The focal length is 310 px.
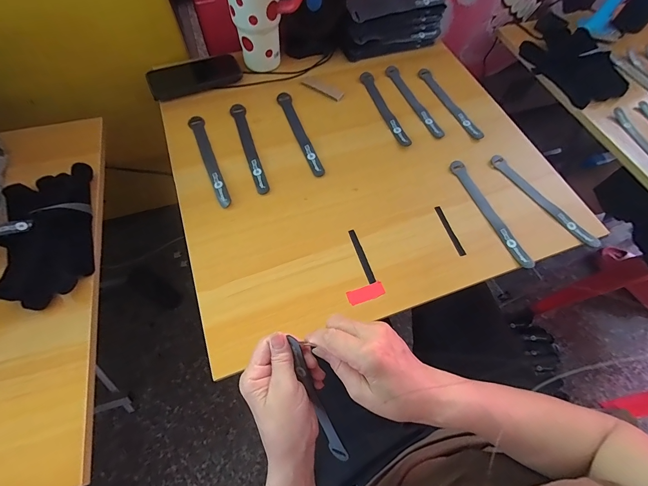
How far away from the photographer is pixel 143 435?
2.629 feet

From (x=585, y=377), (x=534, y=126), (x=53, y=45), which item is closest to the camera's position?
(x=53, y=45)

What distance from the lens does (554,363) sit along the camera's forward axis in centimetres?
86.9

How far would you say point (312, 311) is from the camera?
398mm

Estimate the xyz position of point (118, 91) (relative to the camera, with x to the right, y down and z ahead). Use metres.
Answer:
(-0.422, -0.312, 0.638)

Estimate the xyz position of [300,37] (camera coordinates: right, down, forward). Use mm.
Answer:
(-47, -402, 607)

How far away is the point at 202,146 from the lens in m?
0.512

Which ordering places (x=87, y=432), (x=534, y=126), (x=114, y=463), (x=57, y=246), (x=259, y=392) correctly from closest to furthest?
(x=259, y=392) < (x=87, y=432) < (x=57, y=246) < (x=114, y=463) < (x=534, y=126)

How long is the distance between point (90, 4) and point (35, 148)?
27.9 cm

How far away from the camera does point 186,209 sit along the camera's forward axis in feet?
1.492

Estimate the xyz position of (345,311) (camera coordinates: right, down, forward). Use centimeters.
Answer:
(2.7, 8.8, 39.9)

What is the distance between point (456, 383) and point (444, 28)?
0.817 metres

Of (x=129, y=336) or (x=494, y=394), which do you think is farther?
(x=129, y=336)

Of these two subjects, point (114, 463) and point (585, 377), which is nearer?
point (114, 463)

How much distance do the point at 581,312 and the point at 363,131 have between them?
1.042 m

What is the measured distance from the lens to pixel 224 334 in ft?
1.232

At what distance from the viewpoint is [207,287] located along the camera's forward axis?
0.398 metres

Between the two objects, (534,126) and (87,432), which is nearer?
(87,432)

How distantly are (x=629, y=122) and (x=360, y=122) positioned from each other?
1.867ft

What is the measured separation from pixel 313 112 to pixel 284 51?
175 millimetres

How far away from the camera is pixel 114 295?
0.858 meters

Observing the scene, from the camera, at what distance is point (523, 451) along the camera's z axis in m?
0.304

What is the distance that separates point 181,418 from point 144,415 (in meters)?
0.099
